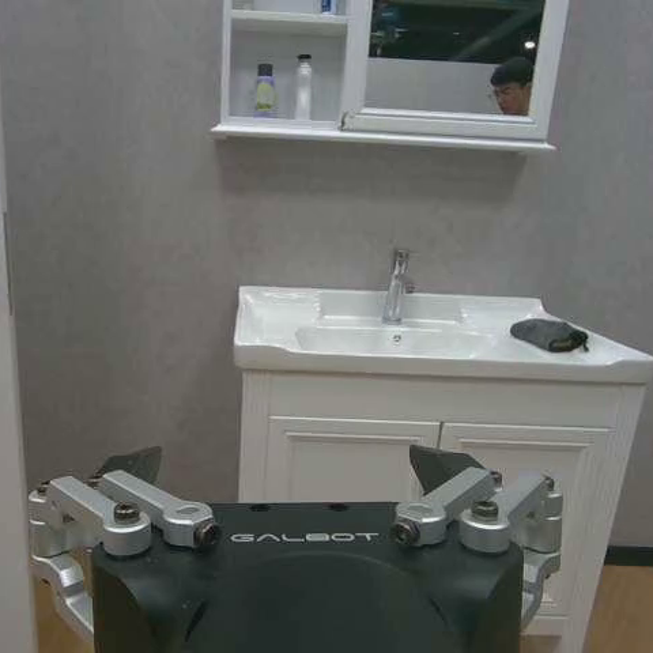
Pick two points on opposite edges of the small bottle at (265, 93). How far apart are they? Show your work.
Actual size ≈ 11.6 cm
Edge pixels: (265, 64), (265, 117)
Size in pixels = 117 - 64 = 53 px
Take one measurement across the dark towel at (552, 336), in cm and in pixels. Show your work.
Actual size ≈ 16.1 cm
Edge pixels: (510, 331), (586, 340)
Size in pixels = √((586 - 510)² + (340 - 331)²) = 77 px
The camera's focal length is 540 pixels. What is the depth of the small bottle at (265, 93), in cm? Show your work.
Depth = focal length × actual size / size in pixels = 540 × 11.6 / 53 = 118.2 cm
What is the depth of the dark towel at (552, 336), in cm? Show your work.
Depth = focal length × actual size / size in pixels = 540 × 16.1 / 77 = 112.9 cm
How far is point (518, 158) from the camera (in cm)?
132.0
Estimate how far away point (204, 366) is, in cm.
144.3
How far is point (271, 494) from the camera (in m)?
1.037
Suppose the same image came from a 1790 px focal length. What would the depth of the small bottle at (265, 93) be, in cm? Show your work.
Depth = focal length × actual size / size in pixels = 1790 × 11.6 / 53 = 391.8 cm
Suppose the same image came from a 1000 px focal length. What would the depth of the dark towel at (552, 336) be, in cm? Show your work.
Depth = focal length × actual size / size in pixels = 1000 × 16.1 / 77 = 209.1 cm
